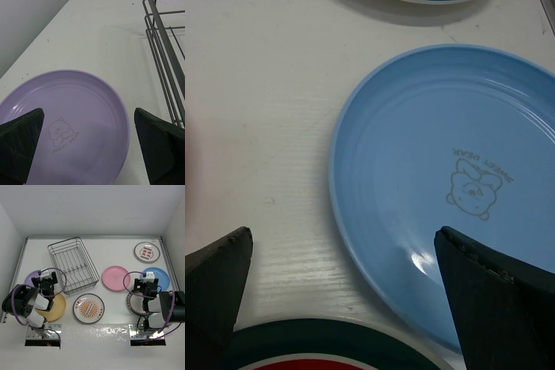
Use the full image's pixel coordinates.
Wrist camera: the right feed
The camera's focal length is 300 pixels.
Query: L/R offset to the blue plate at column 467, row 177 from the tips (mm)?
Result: right 85
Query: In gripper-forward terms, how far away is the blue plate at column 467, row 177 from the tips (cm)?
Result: 6.2
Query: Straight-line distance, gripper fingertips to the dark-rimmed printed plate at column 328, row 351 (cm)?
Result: 5.8
